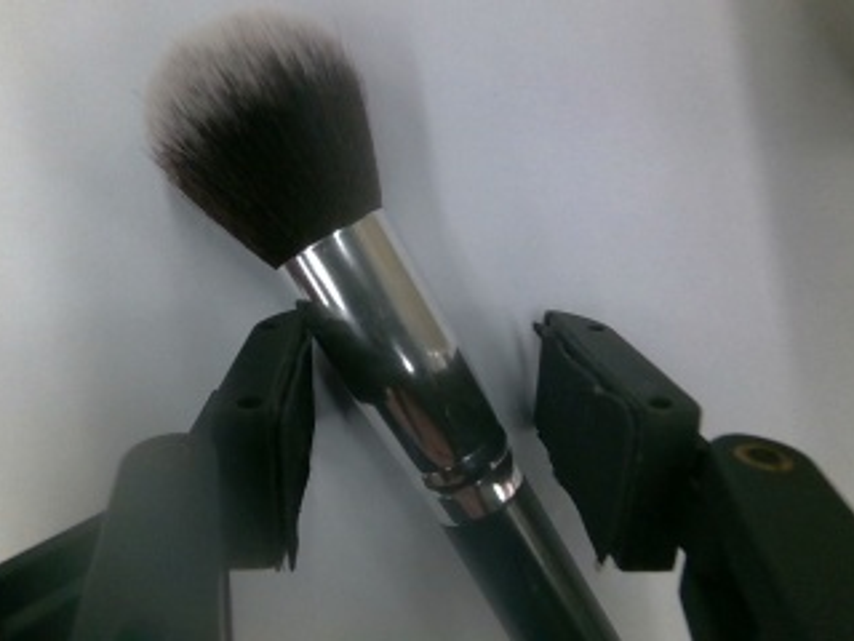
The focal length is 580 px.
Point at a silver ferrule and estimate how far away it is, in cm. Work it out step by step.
Position in the image: (385, 340)
Edges: (328, 239), (483, 513)
Apparent size = √((483 - 328)² + (513 - 239)²) = 315 px
Real size ≈ 5.2 cm
Depth = focal length × real size / apparent size = 580 × 5.2 / 315 = 9.6 cm
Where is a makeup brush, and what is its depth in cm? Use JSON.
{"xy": [260, 134], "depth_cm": 8.5}
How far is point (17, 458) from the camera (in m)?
0.12
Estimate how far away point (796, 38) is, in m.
0.10
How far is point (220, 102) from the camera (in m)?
0.09
